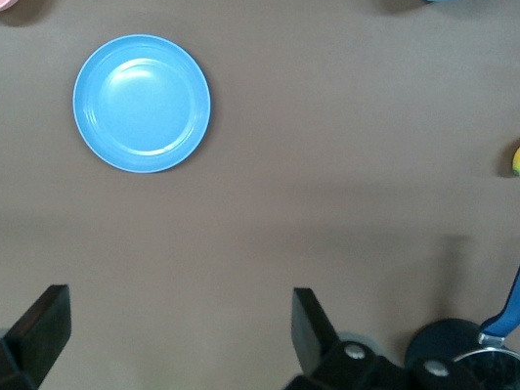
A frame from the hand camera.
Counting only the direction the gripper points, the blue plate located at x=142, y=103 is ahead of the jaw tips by 41 cm.
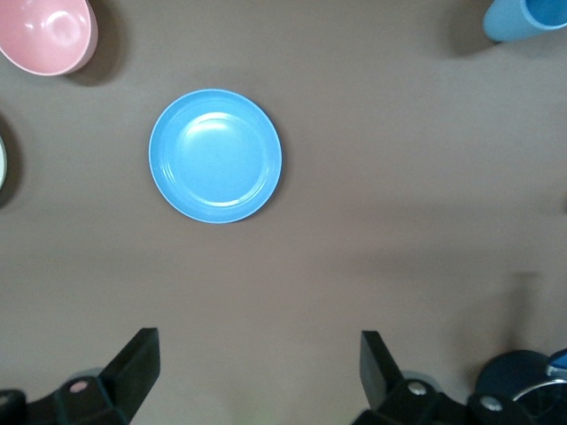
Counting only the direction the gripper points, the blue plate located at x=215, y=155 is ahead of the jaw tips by 38 cm.
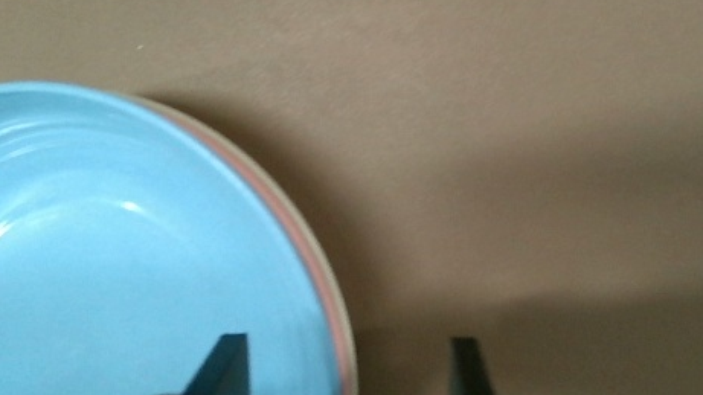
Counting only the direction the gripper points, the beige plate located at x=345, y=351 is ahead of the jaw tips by 2 cm.
